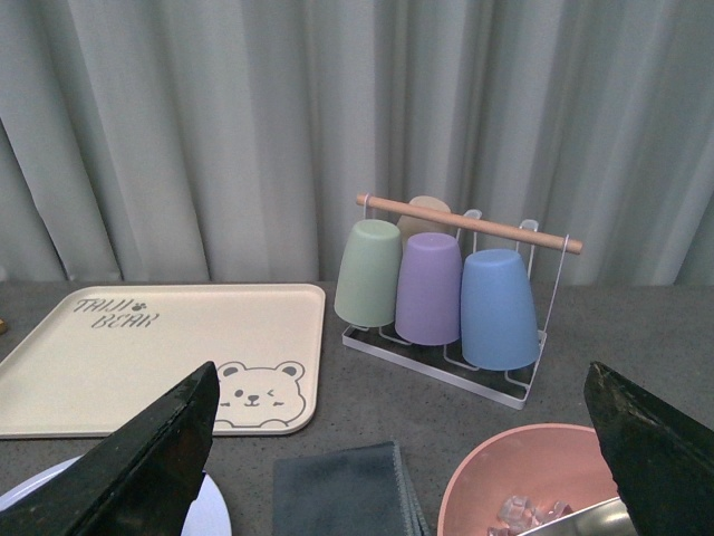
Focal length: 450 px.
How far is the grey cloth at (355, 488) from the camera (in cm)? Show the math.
Real size ≈ 12.1 cm
Opposite edges: (273, 488), (413, 488)
Size in the image = 413 - 273 = 140 px
Depth = focal length * real size / size in the image = 450 * 12.1 / 140 = 38.9 cm
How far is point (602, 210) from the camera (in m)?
0.642
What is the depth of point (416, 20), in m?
0.563
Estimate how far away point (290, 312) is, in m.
0.630
